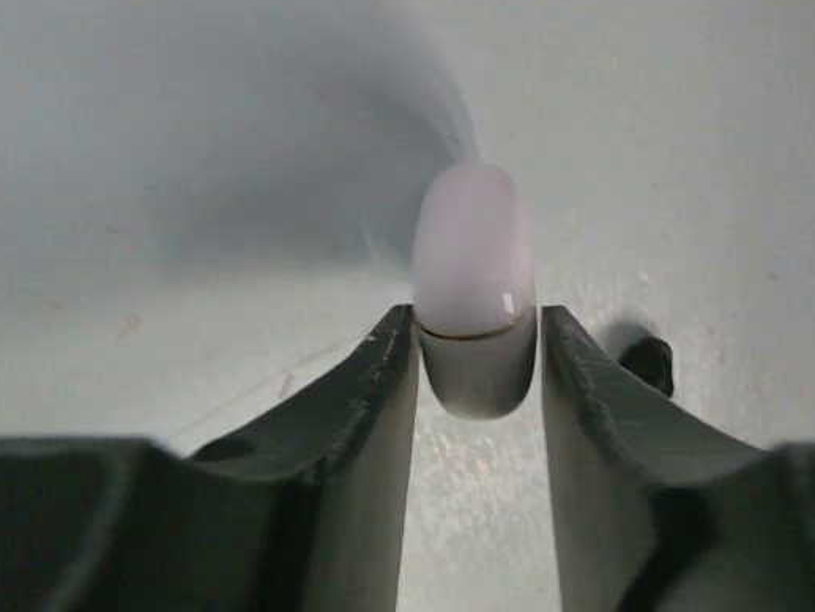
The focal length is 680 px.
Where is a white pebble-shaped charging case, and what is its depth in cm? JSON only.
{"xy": [473, 268], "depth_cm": 12.7}
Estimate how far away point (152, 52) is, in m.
0.12
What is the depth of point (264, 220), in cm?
13.9
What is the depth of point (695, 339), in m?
0.25
